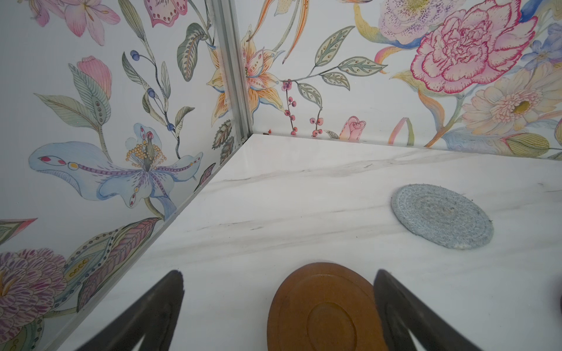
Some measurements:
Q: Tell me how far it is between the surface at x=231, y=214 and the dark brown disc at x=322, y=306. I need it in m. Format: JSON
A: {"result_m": 0.162}
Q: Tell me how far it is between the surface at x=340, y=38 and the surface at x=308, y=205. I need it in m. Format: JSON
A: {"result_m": 0.315}
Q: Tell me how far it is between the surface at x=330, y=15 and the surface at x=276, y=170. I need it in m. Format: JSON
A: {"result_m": 0.293}
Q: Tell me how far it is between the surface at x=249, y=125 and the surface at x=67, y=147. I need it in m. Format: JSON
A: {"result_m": 0.365}
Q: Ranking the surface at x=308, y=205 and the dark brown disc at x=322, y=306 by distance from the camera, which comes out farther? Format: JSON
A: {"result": "surface at x=308, y=205"}
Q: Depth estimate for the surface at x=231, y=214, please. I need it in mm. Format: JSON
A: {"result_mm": 286}
